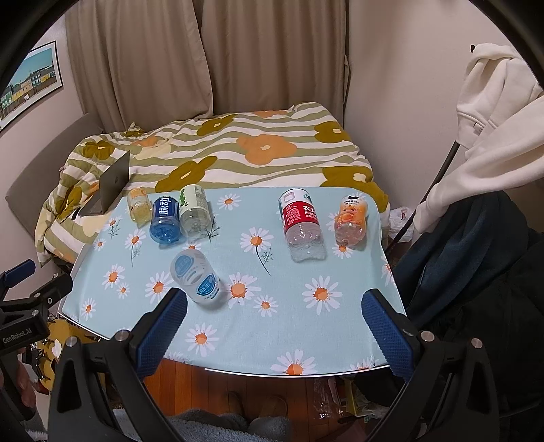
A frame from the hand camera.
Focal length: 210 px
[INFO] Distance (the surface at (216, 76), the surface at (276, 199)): 130.3 centimeters
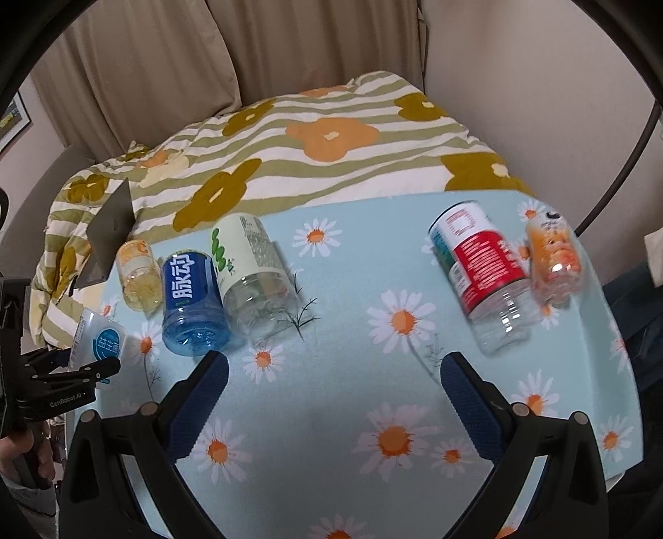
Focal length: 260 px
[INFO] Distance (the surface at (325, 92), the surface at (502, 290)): 123.0 centimeters
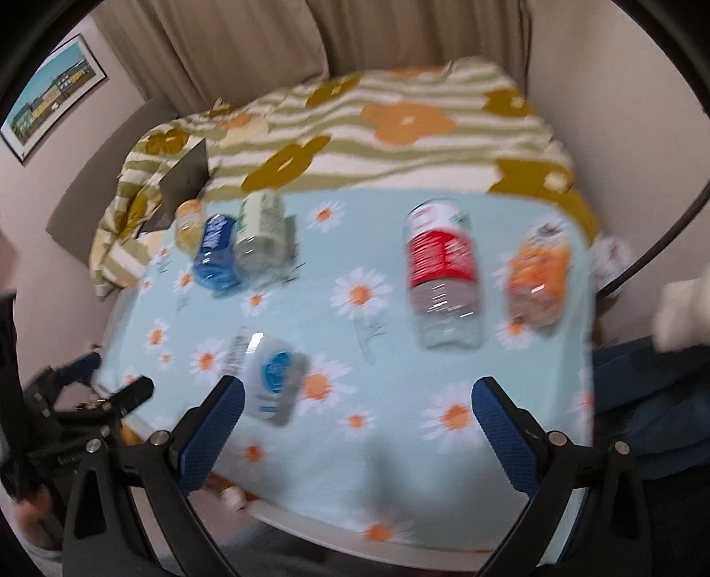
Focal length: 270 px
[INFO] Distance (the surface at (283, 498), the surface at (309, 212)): 34.8 centimeters
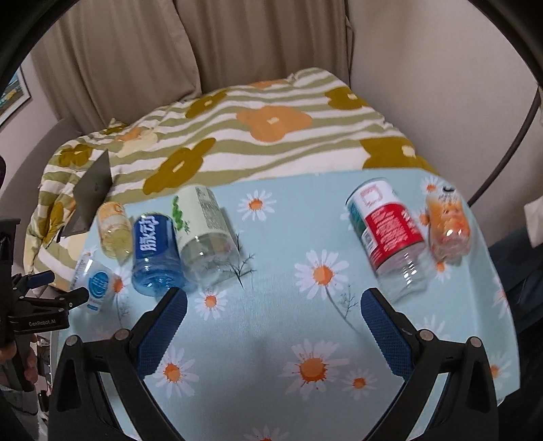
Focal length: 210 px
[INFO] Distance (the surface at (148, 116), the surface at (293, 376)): 145.3 centimeters
